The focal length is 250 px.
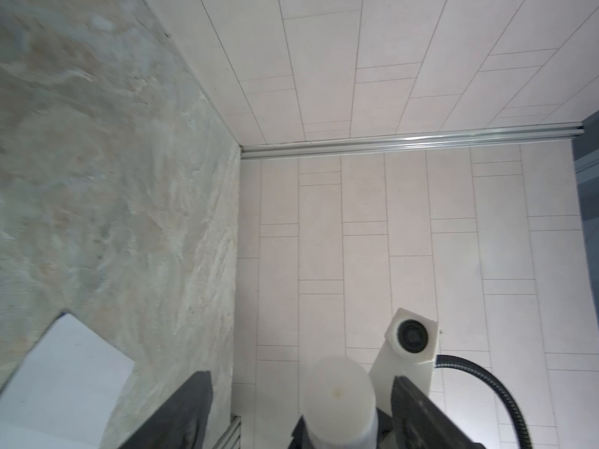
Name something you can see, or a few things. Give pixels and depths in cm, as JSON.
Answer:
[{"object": "letter", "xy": [59, 381], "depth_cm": 23.7}]

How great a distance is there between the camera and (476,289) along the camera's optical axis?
0.667m

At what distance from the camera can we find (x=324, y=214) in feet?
2.515

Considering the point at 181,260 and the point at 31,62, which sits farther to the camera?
the point at 181,260

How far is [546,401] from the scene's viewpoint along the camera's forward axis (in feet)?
1.949

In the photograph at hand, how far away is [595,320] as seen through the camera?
24.30 inches

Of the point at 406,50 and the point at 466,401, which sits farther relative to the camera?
the point at 466,401

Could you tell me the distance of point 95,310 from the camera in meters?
0.280

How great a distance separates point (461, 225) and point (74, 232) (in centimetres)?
82.2

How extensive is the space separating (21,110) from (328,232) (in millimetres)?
633

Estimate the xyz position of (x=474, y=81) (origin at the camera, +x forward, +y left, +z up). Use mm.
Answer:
(564, -383, 291)

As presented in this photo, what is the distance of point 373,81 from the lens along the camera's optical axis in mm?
565

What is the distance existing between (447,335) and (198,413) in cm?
75.2

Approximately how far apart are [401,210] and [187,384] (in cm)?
74.3

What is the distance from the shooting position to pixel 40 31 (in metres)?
0.250

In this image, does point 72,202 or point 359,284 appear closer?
point 72,202

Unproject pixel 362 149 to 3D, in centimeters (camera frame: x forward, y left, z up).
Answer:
(77.8, -19.0, 21.0)

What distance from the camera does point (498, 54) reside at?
1.654 ft
